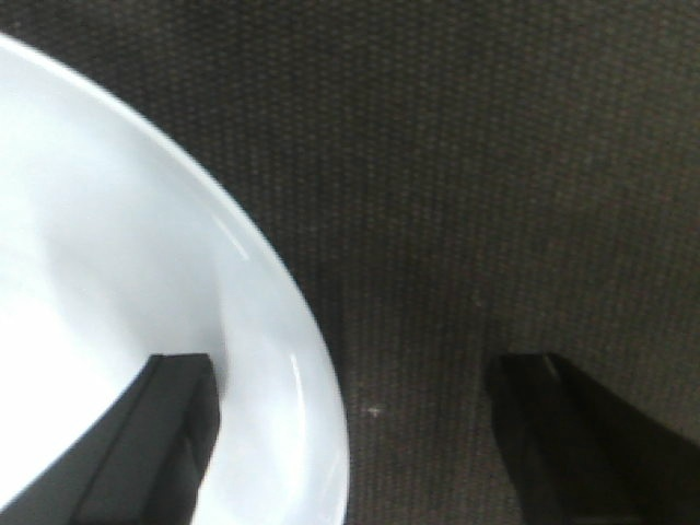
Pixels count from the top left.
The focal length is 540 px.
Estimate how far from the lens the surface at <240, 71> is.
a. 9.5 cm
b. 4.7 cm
a
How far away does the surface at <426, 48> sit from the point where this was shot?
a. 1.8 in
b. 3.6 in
b
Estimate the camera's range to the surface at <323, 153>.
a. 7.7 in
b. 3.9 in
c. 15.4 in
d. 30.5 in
b
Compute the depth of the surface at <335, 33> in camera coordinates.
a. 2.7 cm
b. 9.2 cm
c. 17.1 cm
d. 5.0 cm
b
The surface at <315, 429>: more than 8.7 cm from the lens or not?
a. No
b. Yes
b
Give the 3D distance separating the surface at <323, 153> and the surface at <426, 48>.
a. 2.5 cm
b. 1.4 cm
a
